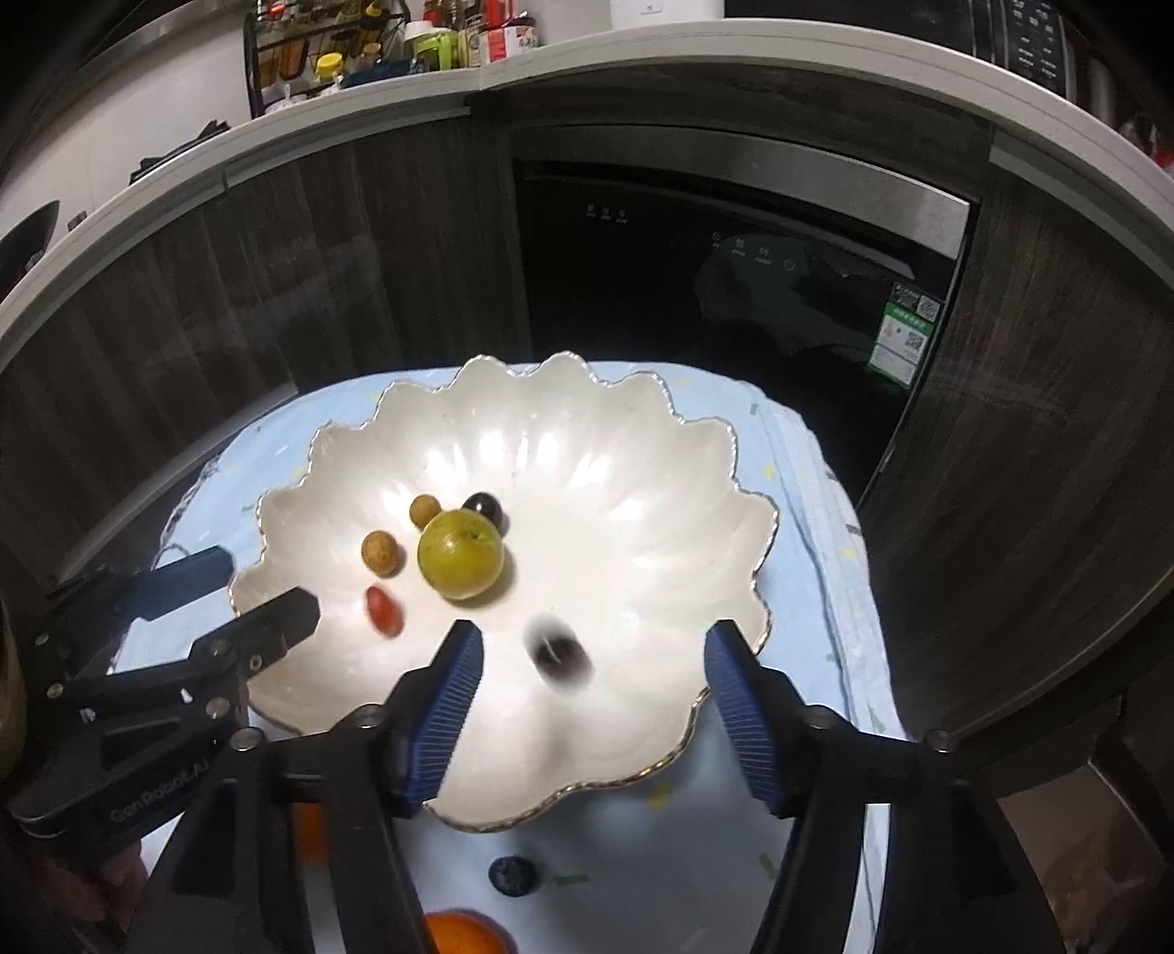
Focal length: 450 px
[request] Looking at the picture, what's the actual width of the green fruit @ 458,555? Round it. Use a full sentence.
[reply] To fit around the green fruit @ 458,555, the fingers should spread 2 inches.
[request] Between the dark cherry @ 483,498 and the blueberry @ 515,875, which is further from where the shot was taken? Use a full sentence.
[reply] From the camera's viewpoint, the farther of the blueberry @ 515,875 and the dark cherry @ 483,498 is the dark cherry.
